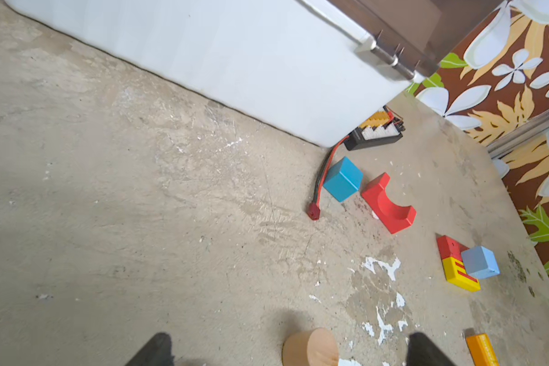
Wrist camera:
> Would a gripper moving from the light blue cube located at x=480, y=264 to the red arch block located at x=396, y=217 need to go rightward in the frame? Return JSON.
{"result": "no"}
> Would an arrow drawn from the gripper pointing toward the light blue cube located at x=480, y=264 aim to the right or left? Return JSON.
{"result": "right"}
> If this photo were rotated 180 degrees, which would then sit nearer the top edge, the light blue cube located at x=480, y=264 or the teal-blue block located at x=344, y=175? Return JSON.
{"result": "the light blue cube"}
> To separate the teal-blue block located at x=344, y=175 from the gripper, is it good advice to move the teal-blue block located at x=344, y=175 toward the camera image's left? Return JSON.
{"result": "no"}
